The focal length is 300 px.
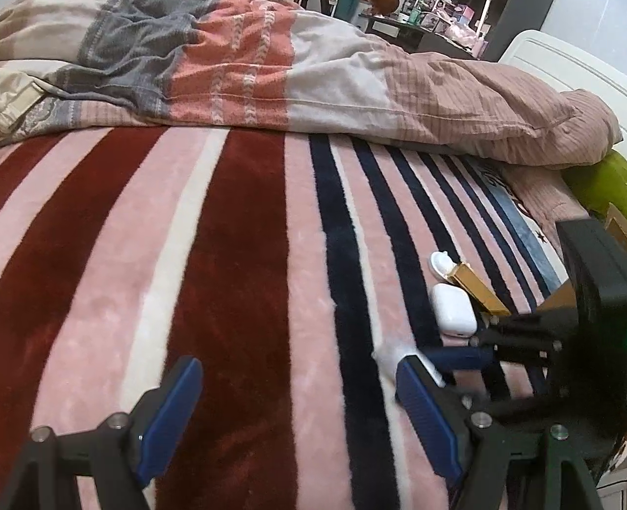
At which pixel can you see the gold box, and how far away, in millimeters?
(477, 286), 252 millimeters

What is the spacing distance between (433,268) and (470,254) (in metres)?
0.091

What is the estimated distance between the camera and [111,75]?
27.5cm

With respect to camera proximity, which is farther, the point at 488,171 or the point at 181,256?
the point at 488,171

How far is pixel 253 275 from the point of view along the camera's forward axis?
208 millimetres

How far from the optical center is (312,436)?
0.145 metres

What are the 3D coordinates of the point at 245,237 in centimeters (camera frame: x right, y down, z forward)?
(-5.3, -1.4, 23.0)

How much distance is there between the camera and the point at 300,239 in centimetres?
25.0

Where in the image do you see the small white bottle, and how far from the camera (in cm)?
(440, 262), 27.8 cm

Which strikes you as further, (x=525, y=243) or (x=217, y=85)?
(x=525, y=243)

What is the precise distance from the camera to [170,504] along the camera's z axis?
9.5 cm

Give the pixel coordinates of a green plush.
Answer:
[615,191]

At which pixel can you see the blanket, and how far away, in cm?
(202, 265), 19.9 cm

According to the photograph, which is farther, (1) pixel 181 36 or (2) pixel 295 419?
(1) pixel 181 36

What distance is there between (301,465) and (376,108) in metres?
0.425

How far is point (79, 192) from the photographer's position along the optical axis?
0.204 meters

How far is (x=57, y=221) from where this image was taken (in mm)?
178

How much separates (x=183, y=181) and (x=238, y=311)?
0.145 m

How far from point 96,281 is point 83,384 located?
0.071 m

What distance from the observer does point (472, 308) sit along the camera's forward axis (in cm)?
26.2

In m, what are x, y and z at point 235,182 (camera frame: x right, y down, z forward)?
(-0.074, -0.070, 0.276)
